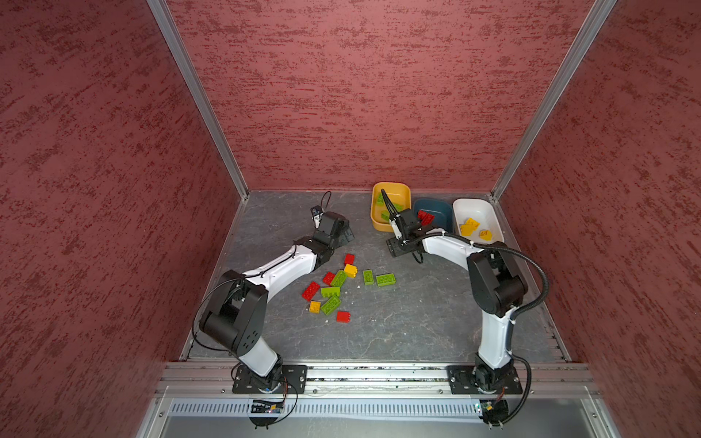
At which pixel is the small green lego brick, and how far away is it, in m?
(368, 276), 0.947 m
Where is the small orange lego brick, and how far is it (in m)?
(314, 307), 0.883 m
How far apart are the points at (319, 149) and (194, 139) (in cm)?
44.0
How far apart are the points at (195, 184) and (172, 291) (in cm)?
35.2
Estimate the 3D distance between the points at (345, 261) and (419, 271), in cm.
27.8
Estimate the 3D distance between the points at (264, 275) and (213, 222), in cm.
66.4
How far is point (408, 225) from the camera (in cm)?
79.9
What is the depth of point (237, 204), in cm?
123.7
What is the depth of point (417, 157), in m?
1.119
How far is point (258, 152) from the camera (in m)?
1.108
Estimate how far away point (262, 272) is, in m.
0.511
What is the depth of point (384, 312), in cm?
88.1
